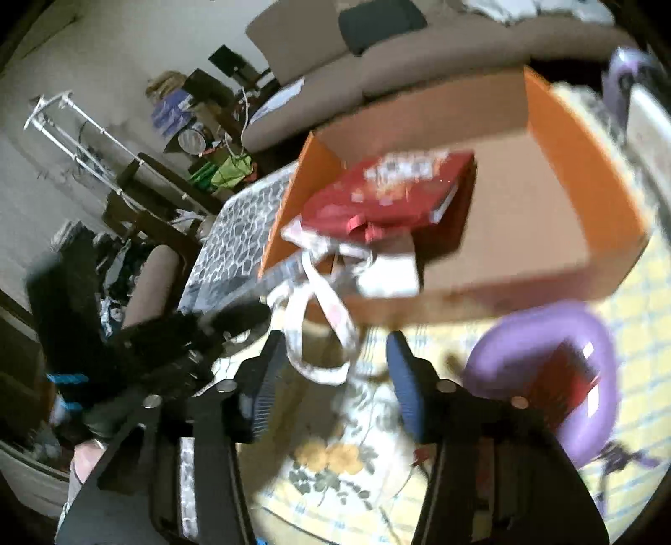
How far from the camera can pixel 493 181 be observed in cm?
23.7

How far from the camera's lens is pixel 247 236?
49.2cm

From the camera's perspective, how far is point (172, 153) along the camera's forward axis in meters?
1.575

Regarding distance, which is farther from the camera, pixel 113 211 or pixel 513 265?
pixel 113 211

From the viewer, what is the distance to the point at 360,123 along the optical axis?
29.6 centimetres

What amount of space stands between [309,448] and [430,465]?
121mm

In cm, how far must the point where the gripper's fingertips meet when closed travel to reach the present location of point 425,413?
6.7

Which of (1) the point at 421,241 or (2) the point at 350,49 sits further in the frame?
(2) the point at 350,49

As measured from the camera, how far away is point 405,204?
20.0cm

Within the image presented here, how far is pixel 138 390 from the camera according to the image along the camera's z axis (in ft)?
0.323

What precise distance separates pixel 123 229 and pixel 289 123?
3.821ft

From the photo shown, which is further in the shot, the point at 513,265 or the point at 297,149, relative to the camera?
the point at 297,149

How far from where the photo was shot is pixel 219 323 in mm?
154

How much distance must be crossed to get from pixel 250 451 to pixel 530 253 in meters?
0.368

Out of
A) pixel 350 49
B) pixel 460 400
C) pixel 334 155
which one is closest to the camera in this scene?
pixel 460 400

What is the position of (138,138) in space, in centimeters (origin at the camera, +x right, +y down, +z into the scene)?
(-143.3, -97.7, 132.7)

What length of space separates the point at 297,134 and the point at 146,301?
923 millimetres

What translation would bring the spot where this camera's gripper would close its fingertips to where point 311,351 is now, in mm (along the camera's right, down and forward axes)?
(-24, 50, 142)

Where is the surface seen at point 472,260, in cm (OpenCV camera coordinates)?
(12.9, -1.0, 21.6)

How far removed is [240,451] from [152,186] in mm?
1674

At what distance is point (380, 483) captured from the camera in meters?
0.164

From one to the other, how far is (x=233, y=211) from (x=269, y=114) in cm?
63.2

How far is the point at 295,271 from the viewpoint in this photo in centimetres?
19.2

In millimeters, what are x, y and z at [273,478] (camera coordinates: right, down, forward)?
(-65, 230, 213)

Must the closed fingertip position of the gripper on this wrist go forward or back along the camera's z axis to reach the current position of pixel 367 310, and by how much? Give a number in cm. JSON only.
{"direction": "forward", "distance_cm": 5.7}

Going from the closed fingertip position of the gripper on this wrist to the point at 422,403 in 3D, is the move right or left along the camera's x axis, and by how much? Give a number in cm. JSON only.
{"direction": "right", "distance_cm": 2.8}

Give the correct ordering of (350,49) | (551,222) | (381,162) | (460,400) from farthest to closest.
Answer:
1. (350,49)
2. (381,162)
3. (551,222)
4. (460,400)
